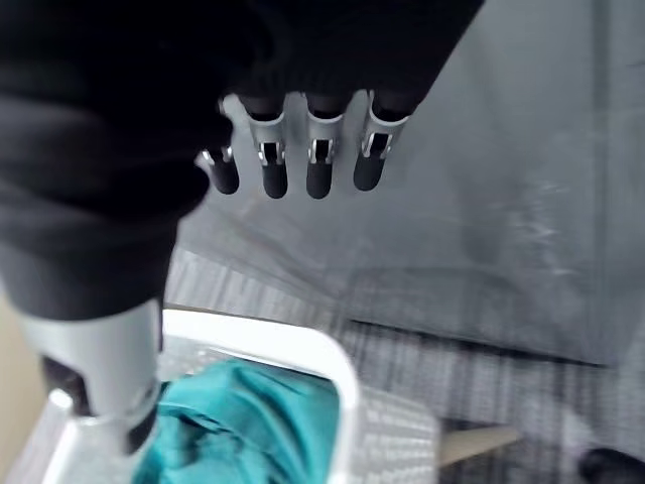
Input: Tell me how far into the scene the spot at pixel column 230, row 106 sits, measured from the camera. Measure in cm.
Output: The range from the camera to the spot at pixel column 230, row 106 is 17.6 cm.
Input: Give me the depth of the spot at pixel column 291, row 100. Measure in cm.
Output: From the lens, the spot at pixel column 291, row 100 is about 16.3 cm away.
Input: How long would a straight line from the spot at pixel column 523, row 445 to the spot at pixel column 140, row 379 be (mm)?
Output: The real-world distance between the spot at pixel column 523, row 445 and the spot at pixel column 140, row 379 is approximately 647 mm.
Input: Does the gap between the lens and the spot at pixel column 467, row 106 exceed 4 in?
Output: Yes.
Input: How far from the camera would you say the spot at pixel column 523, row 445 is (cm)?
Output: Along the camera's viewing axis, the spot at pixel column 523, row 445 is 51.8 cm out.
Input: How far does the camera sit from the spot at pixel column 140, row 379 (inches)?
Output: Along the camera's viewing axis, the spot at pixel column 140, row 379 is 2.9 in out.
